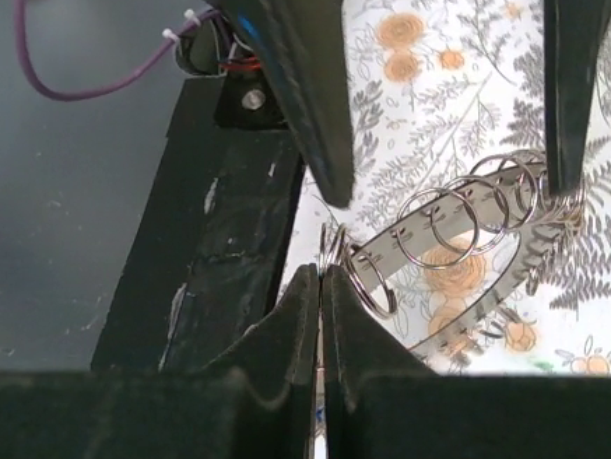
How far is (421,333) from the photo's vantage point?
33.6 centimetres

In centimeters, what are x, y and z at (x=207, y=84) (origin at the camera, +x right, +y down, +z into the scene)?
(-8.6, -12.8, 48.5)

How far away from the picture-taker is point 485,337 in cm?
32.4

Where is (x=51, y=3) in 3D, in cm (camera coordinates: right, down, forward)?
(-28.7, -25.5, 61.6)

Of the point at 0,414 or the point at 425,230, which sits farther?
the point at 425,230

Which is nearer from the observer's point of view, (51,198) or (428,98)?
(428,98)

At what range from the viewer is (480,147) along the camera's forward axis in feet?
1.250

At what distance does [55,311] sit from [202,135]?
17.7cm

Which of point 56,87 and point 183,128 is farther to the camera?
point 56,87

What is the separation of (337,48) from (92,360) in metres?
0.330

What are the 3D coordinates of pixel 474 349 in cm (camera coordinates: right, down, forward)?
(10.0, 7.0, 32.3)

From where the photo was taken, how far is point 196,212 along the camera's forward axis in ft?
1.395

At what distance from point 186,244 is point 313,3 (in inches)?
12.21

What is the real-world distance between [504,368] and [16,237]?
0.395 m

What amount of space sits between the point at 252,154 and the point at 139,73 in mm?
160

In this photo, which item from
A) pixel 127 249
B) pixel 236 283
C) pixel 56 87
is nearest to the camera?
pixel 236 283

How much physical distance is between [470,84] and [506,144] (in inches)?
2.40

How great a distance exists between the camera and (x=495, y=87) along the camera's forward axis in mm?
400

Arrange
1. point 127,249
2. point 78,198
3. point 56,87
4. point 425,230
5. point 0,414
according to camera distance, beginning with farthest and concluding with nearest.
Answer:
point 56,87, point 78,198, point 127,249, point 425,230, point 0,414

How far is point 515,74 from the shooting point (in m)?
0.400

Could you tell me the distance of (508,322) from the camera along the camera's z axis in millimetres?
324

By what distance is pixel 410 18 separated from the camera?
0.454 metres

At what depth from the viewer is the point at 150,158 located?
46.5 centimetres
